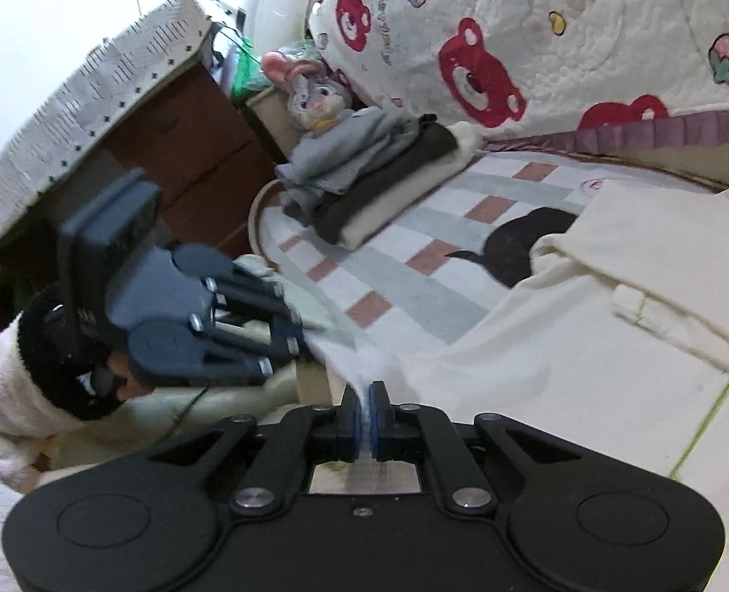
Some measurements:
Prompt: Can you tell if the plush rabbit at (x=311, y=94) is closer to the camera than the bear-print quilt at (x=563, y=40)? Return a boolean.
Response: false

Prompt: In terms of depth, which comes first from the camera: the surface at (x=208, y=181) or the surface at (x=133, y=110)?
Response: That would be the surface at (x=133, y=110).

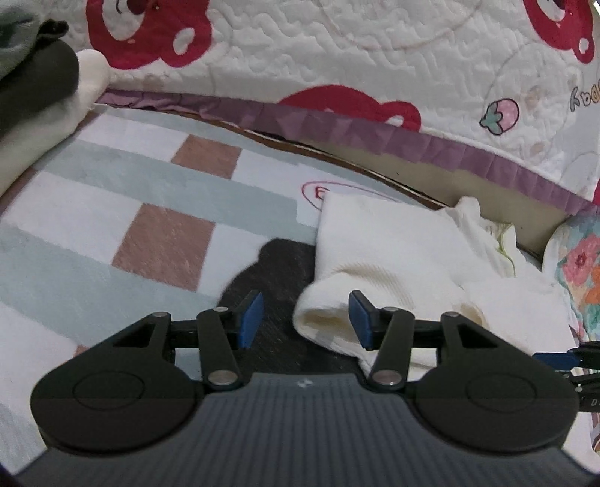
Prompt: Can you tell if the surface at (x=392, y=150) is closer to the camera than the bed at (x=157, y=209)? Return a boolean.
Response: false

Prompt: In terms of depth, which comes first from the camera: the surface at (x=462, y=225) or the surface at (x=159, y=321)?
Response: That would be the surface at (x=159, y=321).

